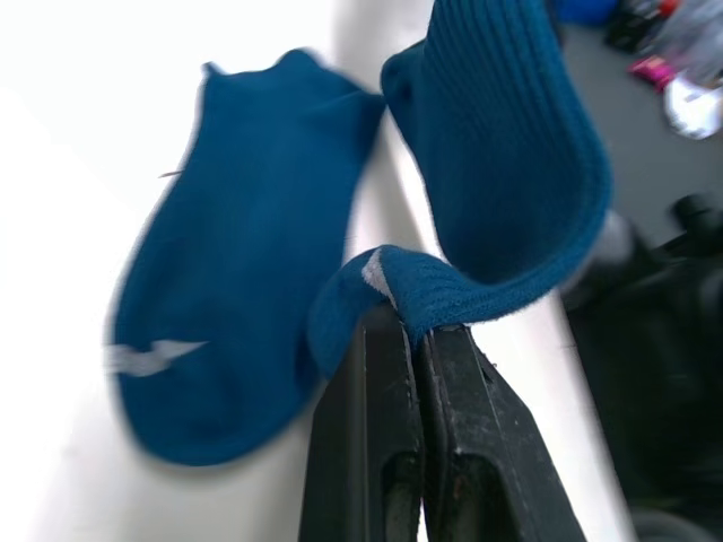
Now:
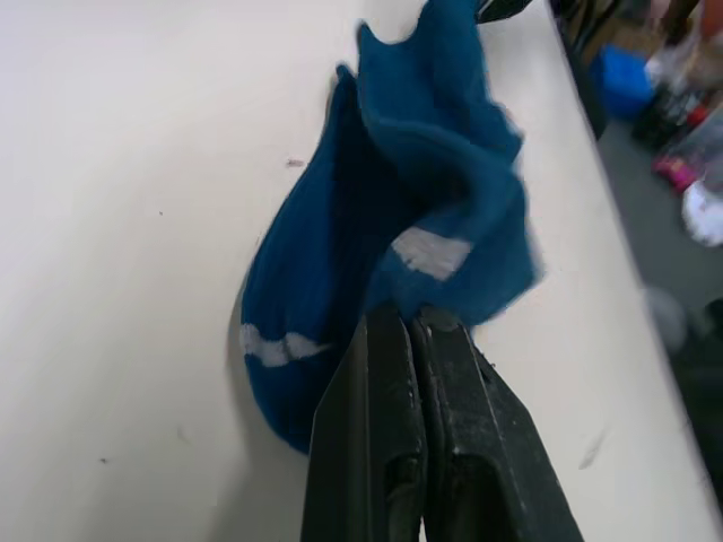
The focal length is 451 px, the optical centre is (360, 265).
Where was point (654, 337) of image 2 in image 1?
hidden
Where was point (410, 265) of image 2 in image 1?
moved
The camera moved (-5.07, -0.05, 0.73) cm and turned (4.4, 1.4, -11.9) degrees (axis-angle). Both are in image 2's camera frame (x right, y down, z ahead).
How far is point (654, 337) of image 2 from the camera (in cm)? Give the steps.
Match in image 1: hidden, so can't triangulate
Depth by eye ≈ 18.2 cm
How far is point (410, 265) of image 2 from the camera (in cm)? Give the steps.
Match in image 1: it moved, so can't triangulate
Depth by eye ≈ 10.2 cm
